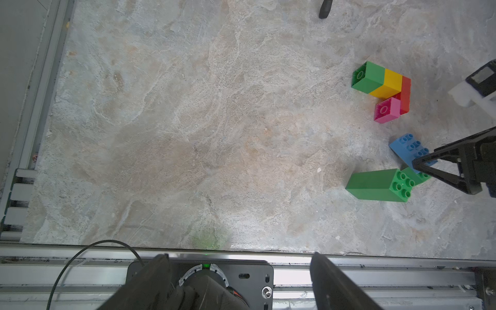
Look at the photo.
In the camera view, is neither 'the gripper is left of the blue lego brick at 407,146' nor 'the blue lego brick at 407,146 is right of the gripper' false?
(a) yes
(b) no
a
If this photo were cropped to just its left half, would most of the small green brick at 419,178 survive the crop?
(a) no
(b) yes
a
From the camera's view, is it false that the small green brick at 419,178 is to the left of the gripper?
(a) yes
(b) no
a
